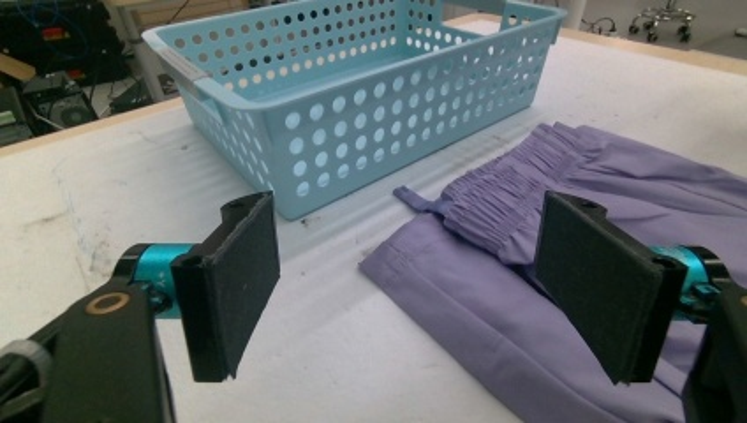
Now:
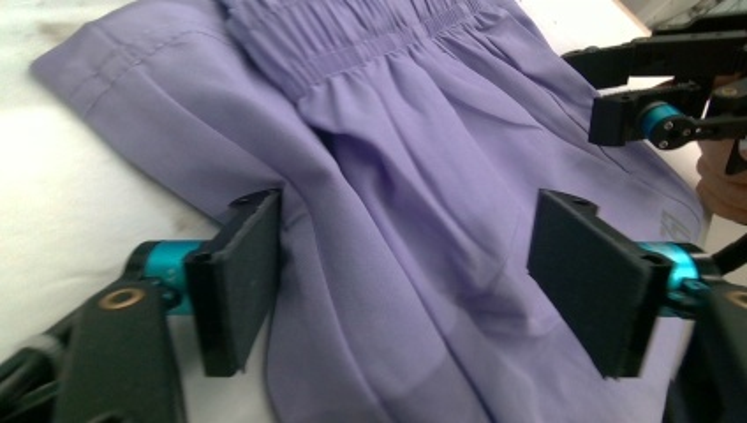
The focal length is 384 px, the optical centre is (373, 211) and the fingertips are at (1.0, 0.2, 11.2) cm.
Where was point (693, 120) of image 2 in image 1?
out of view
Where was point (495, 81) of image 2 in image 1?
[617, 192]
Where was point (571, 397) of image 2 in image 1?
out of view
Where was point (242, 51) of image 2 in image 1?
[455, 234]
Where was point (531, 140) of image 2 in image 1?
[665, 225]
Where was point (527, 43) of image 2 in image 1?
[632, 154]
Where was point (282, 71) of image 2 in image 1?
[482, 238]
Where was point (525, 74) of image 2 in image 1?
[640, 178]
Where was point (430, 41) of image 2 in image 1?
[559, 185]
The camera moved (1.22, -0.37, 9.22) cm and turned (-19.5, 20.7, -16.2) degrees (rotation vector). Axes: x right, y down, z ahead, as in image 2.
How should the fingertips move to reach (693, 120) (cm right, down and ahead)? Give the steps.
Match in image 1: out of view, so can't triangulate
Depth by eye ≈ 15.7 cm
Right of the camera = (x − centre x) × depth ÷ focal length = (693 − 373) × 15.7 ÷ 384 = 13.1 cm
Down from the camera = (y − centre y) × depth ÷ focal length = (120 − 211) × 15.7 ÷ 384 = -3.7 cm
From the fingertips = (right, down, depth) − fingertips = (13.1, -3.7, 15.7) − (1.0, 0.2, 11.2) = (12.1, -3.9, 4.5) cm
Is that point where the fingertips would close? no
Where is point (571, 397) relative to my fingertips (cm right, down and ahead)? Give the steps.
Match in image 1: out of view, so can't triangulate
Depth by eye ≈ 10.2 cm
Right of the camera = (x − centre x) × depth ÷ focal length = (571 − 373) × 10.2 ÷ 384 = 5.3 cm
Down from the camera = (y − centre y) × depth ÷ focal length = (397 − 211) × 10.2 ÷ 384 = 4.9 cm
From the fingertips = (right, down, depth) − fingertips = (5.3, 4.9, 10.2) − (1.0, 0.2, 11.2) = (4.3, 4.7, -1.0) cm
Is that point where the fingertips would close? no
